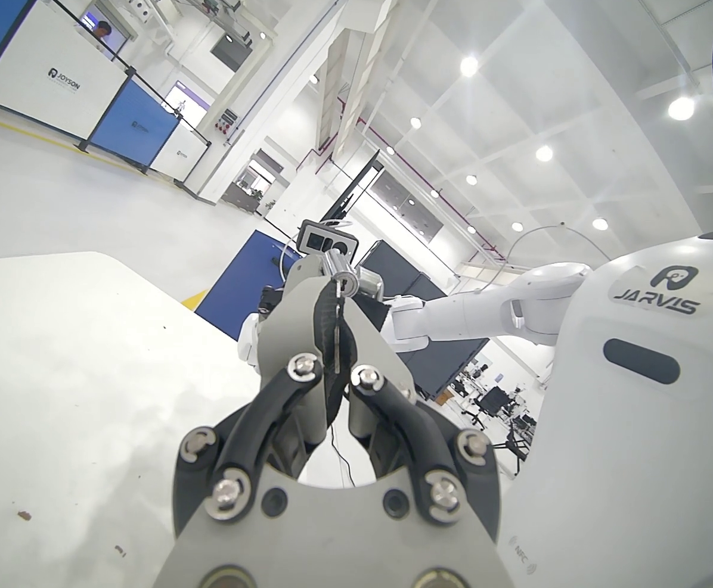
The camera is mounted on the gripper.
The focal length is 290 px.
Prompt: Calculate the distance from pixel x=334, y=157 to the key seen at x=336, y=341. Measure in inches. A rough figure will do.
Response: My estimate is 296 in.

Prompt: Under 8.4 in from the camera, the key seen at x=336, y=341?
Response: Yes.

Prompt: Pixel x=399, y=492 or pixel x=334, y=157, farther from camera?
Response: My answer is pixel x=334, y=157.

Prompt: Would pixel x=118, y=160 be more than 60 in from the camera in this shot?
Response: Yes.

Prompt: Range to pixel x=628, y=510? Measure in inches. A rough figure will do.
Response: 9 in, roughly.

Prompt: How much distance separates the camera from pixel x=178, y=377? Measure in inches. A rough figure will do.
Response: Pixel x=178, y=377 sits about 18 in away.

